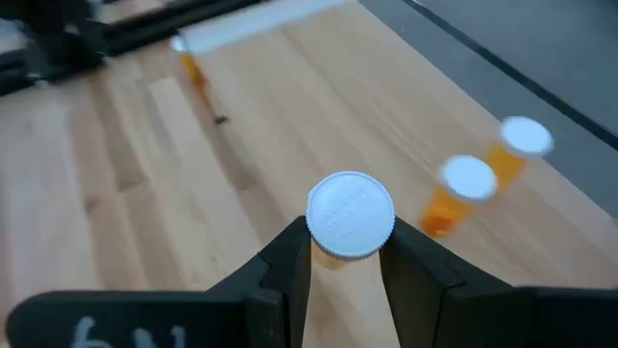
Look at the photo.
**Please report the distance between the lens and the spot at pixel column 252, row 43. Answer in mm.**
326

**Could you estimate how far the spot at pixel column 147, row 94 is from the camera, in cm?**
50.1

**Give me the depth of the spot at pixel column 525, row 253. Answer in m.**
0.202

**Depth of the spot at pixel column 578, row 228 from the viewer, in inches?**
8.3

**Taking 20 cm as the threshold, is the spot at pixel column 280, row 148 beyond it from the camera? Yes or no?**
yes

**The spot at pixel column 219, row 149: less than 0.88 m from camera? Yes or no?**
yes

